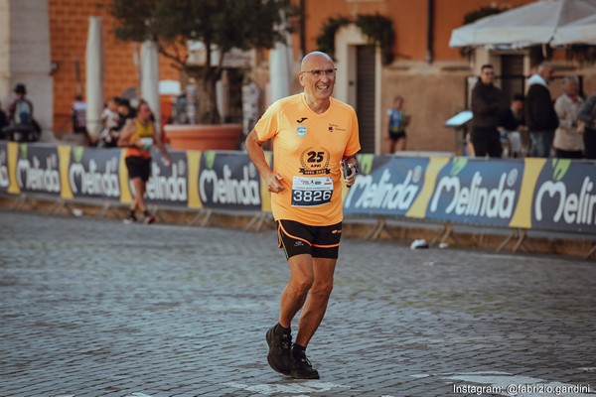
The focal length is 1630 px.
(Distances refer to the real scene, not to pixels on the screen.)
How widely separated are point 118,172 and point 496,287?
1088cm

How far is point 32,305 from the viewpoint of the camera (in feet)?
42.3

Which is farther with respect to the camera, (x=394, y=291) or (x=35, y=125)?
(x=35, y=125)

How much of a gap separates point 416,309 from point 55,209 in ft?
46.3

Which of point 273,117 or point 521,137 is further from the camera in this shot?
point 521,137

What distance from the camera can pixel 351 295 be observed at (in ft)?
44.9

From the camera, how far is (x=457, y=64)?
35062 mm

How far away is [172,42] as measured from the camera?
29.3m

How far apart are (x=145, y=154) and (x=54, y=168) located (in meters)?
3.29

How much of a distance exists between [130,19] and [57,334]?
19251 millimetres

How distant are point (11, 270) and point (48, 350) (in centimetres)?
547

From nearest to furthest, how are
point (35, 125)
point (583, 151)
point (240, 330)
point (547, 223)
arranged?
point (240, 330) < point (547, 223) < point (583, 151) < point (35, 125)

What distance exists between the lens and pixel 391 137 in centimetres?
3328

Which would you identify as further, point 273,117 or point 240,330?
point 240,330

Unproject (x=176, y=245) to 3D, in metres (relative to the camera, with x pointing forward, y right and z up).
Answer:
(18.92, -1.41, -0.55)

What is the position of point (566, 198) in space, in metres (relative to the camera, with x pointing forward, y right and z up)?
(17.36, 2.86, -0.01)

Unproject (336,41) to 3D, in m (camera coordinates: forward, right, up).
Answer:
(37.56, 0.88, 3.63)

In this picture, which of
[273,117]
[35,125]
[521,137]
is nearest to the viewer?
[273,117]

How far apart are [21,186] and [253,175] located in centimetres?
626

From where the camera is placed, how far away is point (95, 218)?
24.2 metres

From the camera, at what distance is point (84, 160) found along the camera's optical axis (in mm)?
24906

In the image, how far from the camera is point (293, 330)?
445 inches

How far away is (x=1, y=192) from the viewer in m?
27.1
